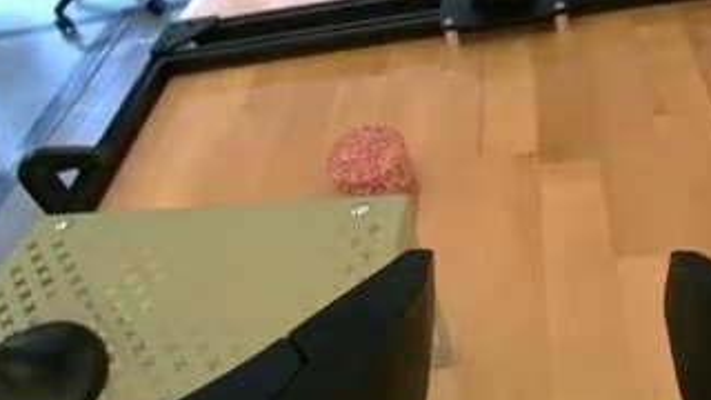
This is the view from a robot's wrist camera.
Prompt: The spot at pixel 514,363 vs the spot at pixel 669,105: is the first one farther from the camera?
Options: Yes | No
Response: No

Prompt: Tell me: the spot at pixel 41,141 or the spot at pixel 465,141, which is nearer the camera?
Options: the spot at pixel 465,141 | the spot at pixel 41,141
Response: the spot at pixel 465,141

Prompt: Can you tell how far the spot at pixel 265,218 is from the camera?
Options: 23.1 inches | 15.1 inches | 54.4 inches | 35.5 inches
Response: 15.1 inches

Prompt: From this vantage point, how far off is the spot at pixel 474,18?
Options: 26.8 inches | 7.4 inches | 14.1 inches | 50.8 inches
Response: 26.8 inches

